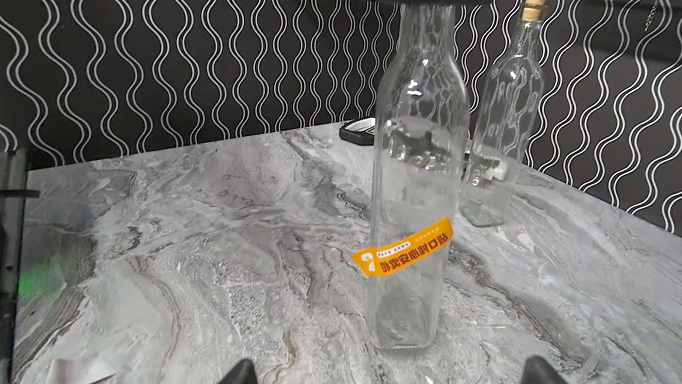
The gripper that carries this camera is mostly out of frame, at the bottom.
After going 0.2 meters forward, am I still short of the orange label? (Y/N)

N.

The square bottle within 0.2 meters of the fingers' ends? (Y/N)

Y.

